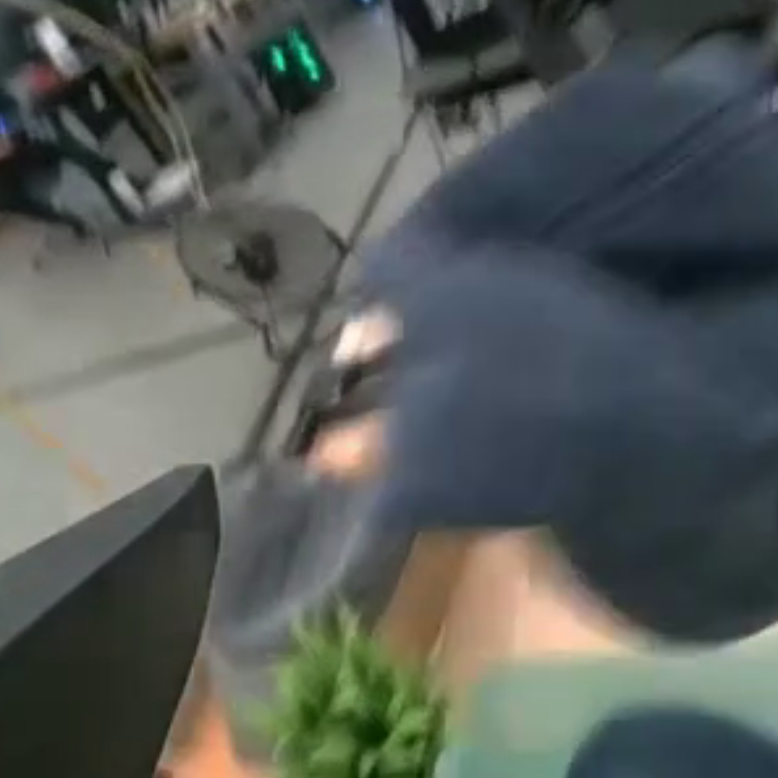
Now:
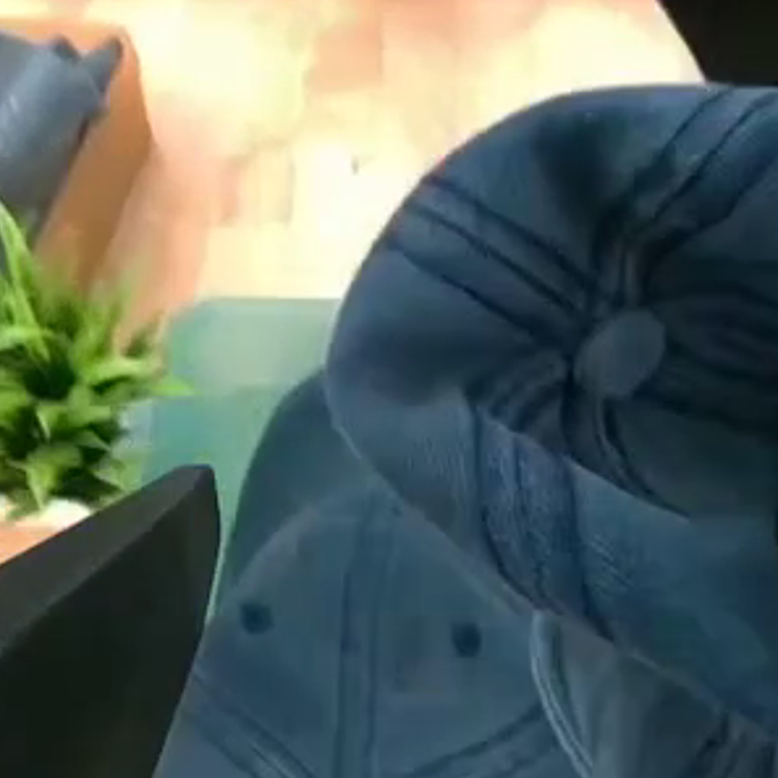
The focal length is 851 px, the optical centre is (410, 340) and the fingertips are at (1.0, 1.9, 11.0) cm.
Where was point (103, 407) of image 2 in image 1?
[409, 758]
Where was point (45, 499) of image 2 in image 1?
out of view
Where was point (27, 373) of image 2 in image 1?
[355, 729]
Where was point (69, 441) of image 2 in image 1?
out of view
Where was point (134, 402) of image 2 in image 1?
[433, 753]
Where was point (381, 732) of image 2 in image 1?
out of view
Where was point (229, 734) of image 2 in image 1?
out of view
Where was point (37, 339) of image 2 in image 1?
[360, 703]
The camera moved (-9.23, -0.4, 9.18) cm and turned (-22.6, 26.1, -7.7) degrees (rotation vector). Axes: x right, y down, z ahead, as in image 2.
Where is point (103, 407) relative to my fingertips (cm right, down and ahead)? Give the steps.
In image 1: (409, 758)
Lens distortion: small
Without the rotation = (409, 758) rotated by (22.6, -26.1, 7.7) degrees = (-26, 383)
Parallax in x = -26 - 103 = -129 px
Pixels from centre = -26 - 410 = -436 px
Depth = (focal length · move right - pixels from centre · move ahead) / parallax = (851 · (-9.23) - (-436) · 9.18) / (-129) = (-7854.73 - (-4002.48)) / (-129) = -3852.25 / (-129) = 29.9 cm
Right of the camera = (x - centre x) · depth / focal length = (103 - 410) · 29.9 / 851 = -10.8 cm
Down from the camera = (y - centre y) · depth / focal length = (407 - 340) · 29.9 / 851 = 2.4 cm
Offset = (right, down, depth) - fingertips = (-10.8, 2.4, 29.9) - (1.0, 1.9, 11.0) = (-11.8, 0.5, 18.9) cm
Is that point where the fingertips would close? no
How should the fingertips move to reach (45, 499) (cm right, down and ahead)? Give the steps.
In image 1: out of view, so can't triangulate
Estimated depth ≈ 28.6 cm
Right of the camera = (x - centre x) · depth / focal length = (45 - 410) · 28.6 / 851 = -12.3 cm
Down from the camera = (y - centre y) · depth / focal length = (499 - 340) · 28.6 / 851 = 5.3 cm
Offset = (right, down, depth) - fingertips = (-12.3, 5.3, 28.6) - (1.0, 1.9, 11.0) = (-13.3, 3.4, 17.6) cm
Is that point where the fingertips would close? no
